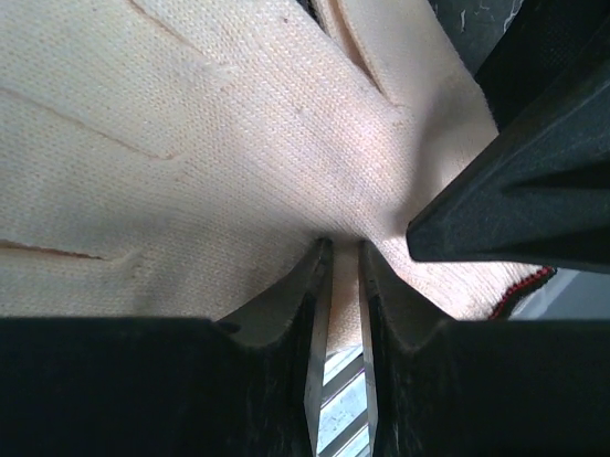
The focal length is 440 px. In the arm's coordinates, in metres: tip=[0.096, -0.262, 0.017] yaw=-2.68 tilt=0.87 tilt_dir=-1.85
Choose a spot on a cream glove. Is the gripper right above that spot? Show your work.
Cream glove: pixel (192, 134)
Where the gripper would land: (343, 250)
Gap right in the picture ≈ -0.049 m
Gap up in the picture ≈ 0.045 m
Picture right, in the arm's axes = (cos(yaw), sin(yaw)) = (cos(-2.68), sin(-2.68)) = (-0.895, -0.445)
Picture up, in the arm's axes = (-sin(yaw), cos(yaw)) = (0.445, -0.895)
Move = gap right × picture right + gap up × picture up = -0.049 × (-0.895, -0.445) + 0.045 × (0.445, -0.895) = (0.064, -0.018) m
Target = tip + move = (0.096, -0.262) + (0.064, -0.018) = (0.160, -0.280) m
Distance to move = √(0.064² + (-0.018)²) = 0.066 m
Lined up (within 0.02 m)? 0.066 ≥ 0.02, so no
